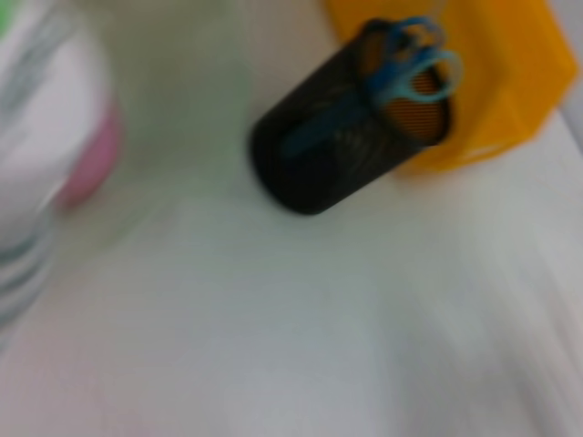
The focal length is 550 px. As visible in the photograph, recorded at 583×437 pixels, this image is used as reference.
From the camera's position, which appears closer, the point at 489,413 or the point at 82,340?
the point at 82,340

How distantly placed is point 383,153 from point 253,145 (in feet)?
0.291

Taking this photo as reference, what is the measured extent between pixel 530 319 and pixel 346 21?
0.311 m

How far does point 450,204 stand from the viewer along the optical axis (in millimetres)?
492

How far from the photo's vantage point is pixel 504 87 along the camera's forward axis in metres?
0.390

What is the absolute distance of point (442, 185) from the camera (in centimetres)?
49.6

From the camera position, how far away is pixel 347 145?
0.331m

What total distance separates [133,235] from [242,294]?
7.1 cm

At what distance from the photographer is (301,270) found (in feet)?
1.161

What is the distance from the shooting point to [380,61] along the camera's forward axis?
1.045ft

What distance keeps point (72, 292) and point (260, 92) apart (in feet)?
0.640

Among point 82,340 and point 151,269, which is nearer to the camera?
point 82,340

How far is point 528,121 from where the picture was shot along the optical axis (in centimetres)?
50.6

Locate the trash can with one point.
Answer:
(519, 73)

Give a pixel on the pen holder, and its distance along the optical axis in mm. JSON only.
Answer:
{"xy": [345, 127], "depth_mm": 323}

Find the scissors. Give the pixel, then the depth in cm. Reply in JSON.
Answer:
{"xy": [414, 68], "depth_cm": 31.4}

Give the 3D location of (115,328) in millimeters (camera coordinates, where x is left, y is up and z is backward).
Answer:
(81, -51, -267)

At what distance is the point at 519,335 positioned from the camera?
485 mm

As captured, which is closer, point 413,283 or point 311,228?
point 311,228

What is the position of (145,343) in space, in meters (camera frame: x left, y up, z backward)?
(0.069, -0.060, -0.274)
